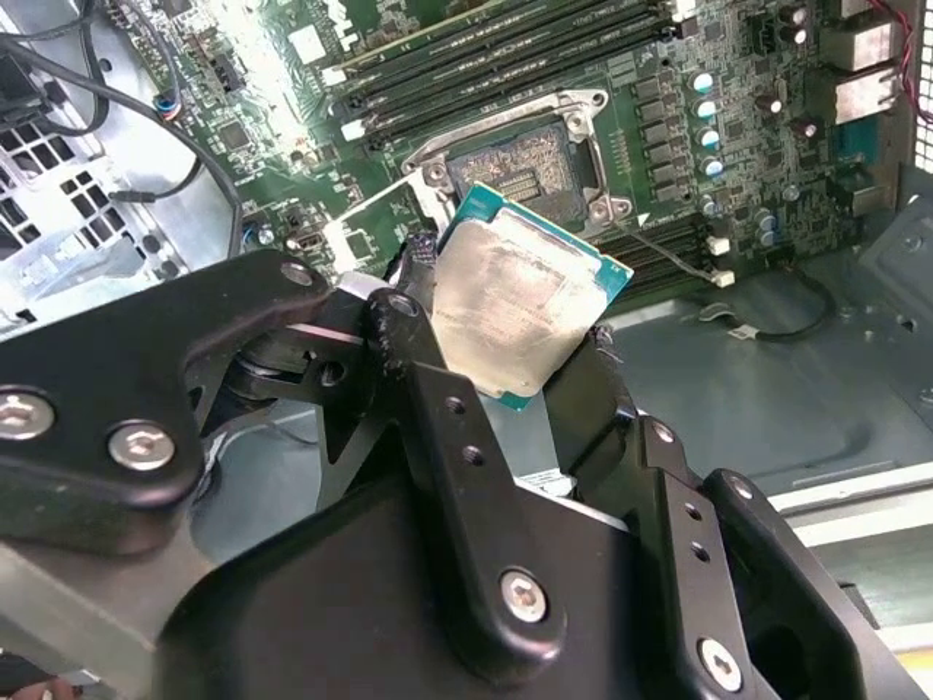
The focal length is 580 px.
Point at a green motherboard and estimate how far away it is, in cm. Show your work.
Position in the image: (668, 123)
Edges: (207, 147), (876, 147)
Apparent span = 876 - 207 = 669 px
Actual span ~ 31.7 cm
Distance from the camera = focal length * actual span / apparent span = 580 * 31.7 / 669 = 27.5 cm
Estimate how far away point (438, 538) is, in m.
0.068
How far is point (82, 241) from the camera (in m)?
0.280
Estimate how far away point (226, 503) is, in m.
0.327
